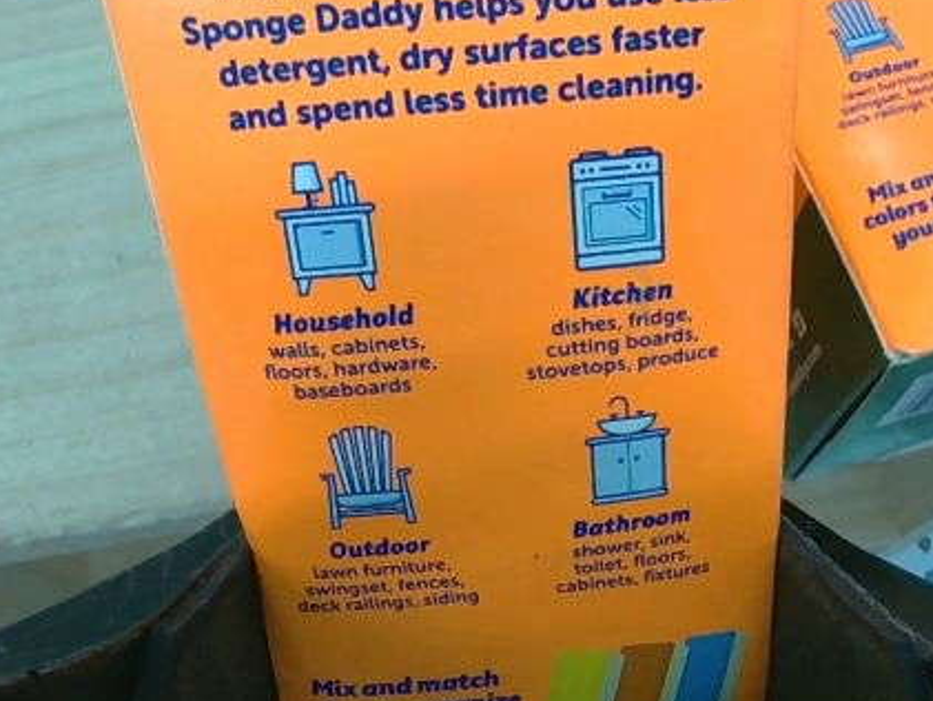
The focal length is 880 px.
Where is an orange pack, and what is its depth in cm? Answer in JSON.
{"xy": [462, 96], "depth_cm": 8.4}
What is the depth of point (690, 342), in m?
0.095
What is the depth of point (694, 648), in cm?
11.1
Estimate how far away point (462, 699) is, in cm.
11.3
